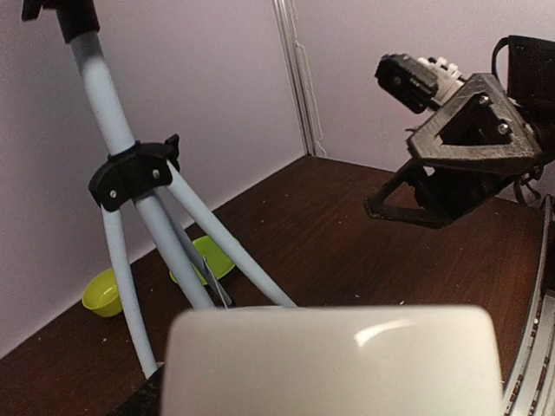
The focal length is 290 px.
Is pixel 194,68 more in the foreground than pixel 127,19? nope
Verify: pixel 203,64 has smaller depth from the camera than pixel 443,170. nope
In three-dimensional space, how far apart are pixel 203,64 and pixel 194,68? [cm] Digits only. 2.6
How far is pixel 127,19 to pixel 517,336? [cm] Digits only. 90.2
